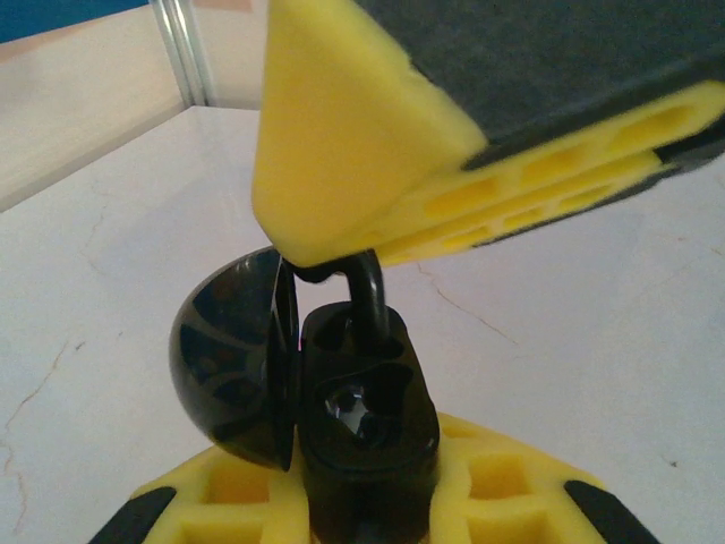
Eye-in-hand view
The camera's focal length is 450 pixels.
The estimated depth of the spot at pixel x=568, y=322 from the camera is 0.27 meters.
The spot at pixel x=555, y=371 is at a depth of 0.25 meters.
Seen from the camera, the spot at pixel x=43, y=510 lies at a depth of 0.21 meters.
